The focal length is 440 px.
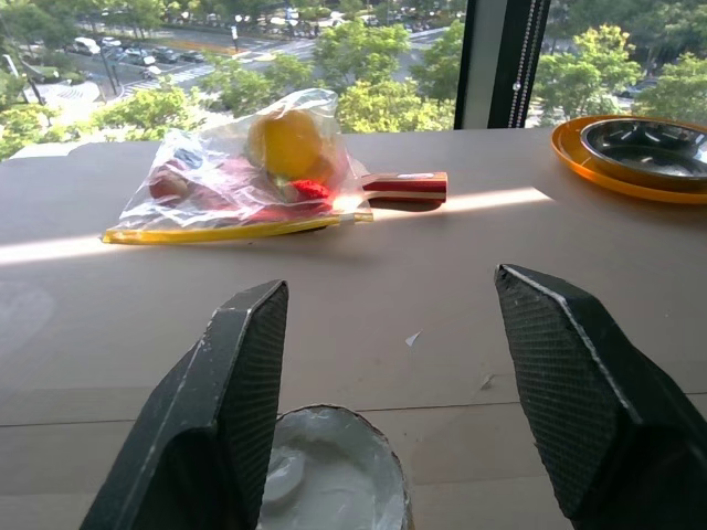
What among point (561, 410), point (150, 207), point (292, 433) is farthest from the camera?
point (150, 207)

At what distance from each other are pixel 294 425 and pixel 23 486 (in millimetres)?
176

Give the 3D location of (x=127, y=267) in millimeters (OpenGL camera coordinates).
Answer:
(-184, 0, -351)

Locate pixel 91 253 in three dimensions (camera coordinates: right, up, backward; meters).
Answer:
(-0.224, 0.012, -0.367)

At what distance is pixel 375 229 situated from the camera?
1.268 ft

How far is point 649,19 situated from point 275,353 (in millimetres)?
1340

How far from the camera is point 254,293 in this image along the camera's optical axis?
3.67 inches

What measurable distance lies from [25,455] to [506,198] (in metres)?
0.409

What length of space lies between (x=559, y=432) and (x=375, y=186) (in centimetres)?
35.1

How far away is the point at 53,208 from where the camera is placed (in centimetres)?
42.4

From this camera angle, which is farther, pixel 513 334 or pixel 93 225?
pixel 93 225

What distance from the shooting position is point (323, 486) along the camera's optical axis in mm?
122

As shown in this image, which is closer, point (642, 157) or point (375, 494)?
point (375, 494)

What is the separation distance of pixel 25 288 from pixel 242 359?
1.154 feet

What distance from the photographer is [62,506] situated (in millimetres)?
204

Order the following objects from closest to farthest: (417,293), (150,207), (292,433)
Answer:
(292,433)
(417,293)
(150,207)

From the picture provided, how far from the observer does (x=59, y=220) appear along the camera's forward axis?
0.407 m

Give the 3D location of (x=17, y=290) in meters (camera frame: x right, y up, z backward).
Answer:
(-0.258, -0.018, -0.329)

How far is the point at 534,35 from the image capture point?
0.774 m

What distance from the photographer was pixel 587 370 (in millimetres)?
66

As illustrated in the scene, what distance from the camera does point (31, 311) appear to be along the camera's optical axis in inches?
12.19

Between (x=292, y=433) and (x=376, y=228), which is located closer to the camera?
(x=292, y=433)

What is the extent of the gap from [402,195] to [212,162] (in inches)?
7.53
